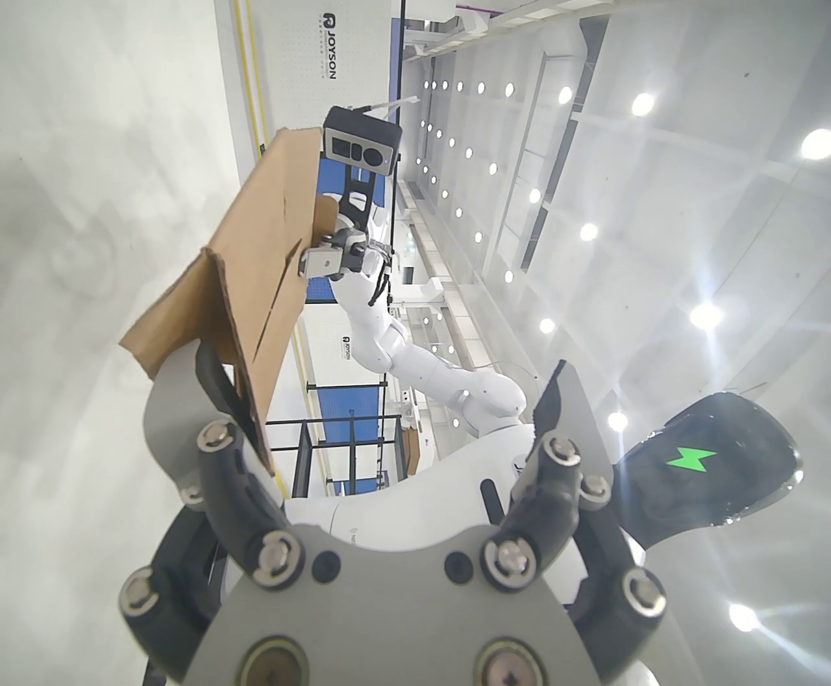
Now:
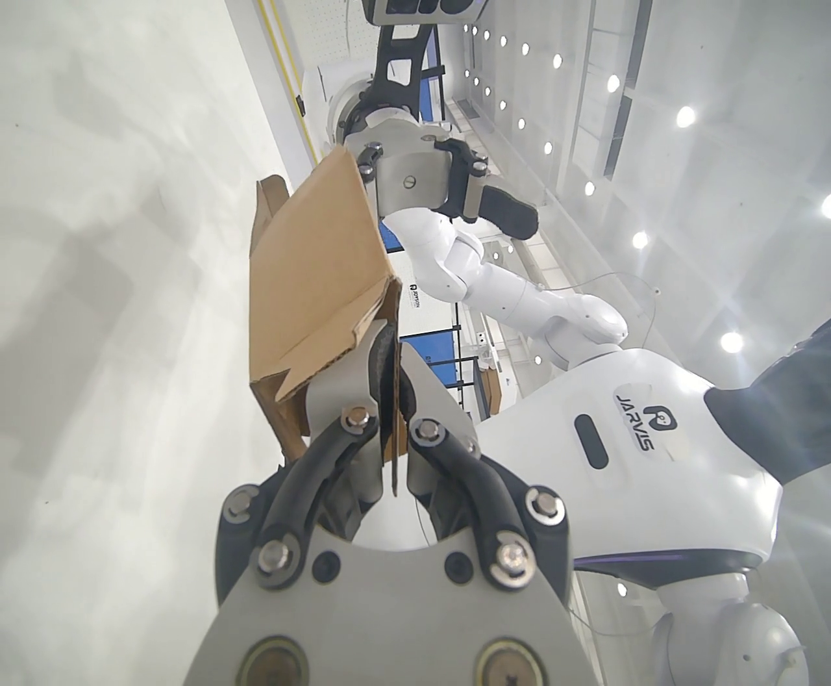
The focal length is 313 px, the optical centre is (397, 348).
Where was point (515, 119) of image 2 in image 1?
[453, 208]
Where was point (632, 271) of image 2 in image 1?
[538, 350]
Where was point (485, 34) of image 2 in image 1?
[438, 132]
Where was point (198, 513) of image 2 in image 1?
[101, 563]
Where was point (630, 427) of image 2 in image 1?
hidden
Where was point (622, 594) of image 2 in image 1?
hidden
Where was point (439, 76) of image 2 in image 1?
[394, 166]
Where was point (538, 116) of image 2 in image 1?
[473, 209]
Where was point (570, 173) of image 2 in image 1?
[494, 261]
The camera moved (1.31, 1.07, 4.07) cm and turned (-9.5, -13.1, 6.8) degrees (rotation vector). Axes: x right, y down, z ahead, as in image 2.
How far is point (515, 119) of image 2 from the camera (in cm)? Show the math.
Match in image 1: (453, 208)
Lens distortion: too large to triangulate
Depth by eye ~ 574.0 cm
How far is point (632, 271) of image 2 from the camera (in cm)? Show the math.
Match in image 1: (538, 350)
Lens distortion: too large to triangulate
Depth by eye ~ 414.9 cm
